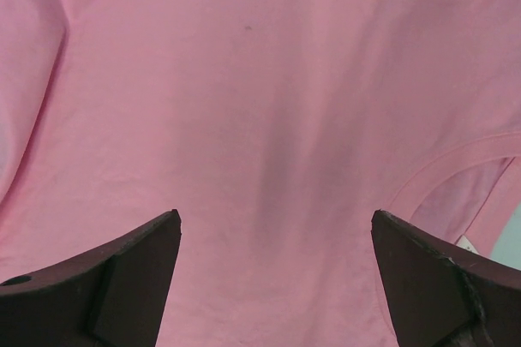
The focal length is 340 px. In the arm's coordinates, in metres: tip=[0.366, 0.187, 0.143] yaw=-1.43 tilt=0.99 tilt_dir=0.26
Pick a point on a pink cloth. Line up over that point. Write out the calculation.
Pink cloth: at (275, 105)
Spot straight below the gripper: (305, 214)
Error right in the image ~ -0.023 m
Error up in the image ~ 0.089 m
Image right, in the arm's axes = (cos(yaw), sin(yaw)) = (cos(-1.43), sin(-1.43)) = (0.140, -0.990)
Image up, in the arm's axes = (-sin(yaw), cos(yaw)) = (0.990, 0.140)
Move = error right * image right + error up * image up = -0.023 * (0.140, -0.990) + 0.089 * (0.990, 0.140) = (0.085, 0.035) m
Target = tip + move = (0.366, 0.187) + (0.085, 0.035) = (0.451, 0.222) m
Length of the move = sqrt(0.085**2 + 0.035**2) = 0.092 m
Lined up before the move (within 0.02 m)? 0.092 >= 0.02, so no
